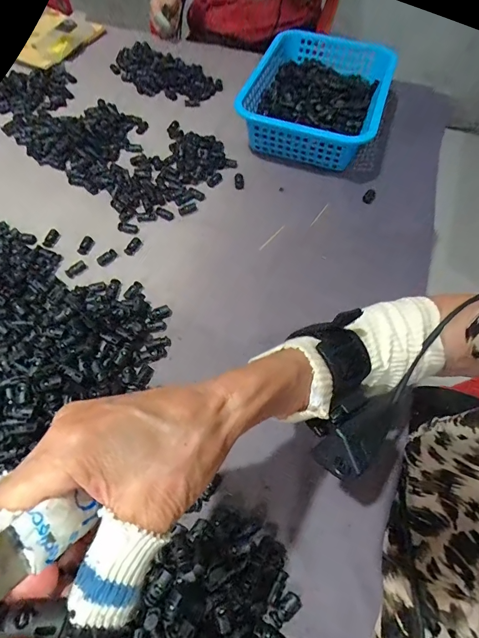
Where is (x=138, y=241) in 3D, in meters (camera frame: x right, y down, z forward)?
(-0.143, -0.109, 0.514)

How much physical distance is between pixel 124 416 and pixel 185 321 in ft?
1.001

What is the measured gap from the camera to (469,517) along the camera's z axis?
0.281 m

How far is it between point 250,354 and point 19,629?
326 millimetres

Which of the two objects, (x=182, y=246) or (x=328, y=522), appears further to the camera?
(x=182, y=246)

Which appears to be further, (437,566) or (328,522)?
(328,522)

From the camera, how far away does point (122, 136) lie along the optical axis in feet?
2.035

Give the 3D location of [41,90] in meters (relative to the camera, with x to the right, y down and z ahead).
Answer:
(-0.377, -0.435, 0.690)

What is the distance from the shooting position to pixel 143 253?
506mm

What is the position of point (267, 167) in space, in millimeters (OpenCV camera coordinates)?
(46, -251, 600)

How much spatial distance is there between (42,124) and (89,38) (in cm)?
28.8

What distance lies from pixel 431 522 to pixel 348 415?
0.166 m

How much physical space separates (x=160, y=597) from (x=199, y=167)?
548mm

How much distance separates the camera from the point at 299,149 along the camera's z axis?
0.583m

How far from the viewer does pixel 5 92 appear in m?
0.678

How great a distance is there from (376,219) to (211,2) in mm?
690

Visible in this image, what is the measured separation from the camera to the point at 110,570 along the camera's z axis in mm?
134

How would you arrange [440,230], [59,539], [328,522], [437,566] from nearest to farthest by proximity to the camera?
[59,539] → [437,566] → [328,522] → [440,230]

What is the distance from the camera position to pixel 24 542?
128 mm

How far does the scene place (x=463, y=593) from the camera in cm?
26.9

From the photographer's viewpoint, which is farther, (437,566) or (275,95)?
(275,95)

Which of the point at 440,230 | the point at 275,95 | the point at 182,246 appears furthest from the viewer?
the point at 440,230

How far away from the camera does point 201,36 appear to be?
0.969 metres
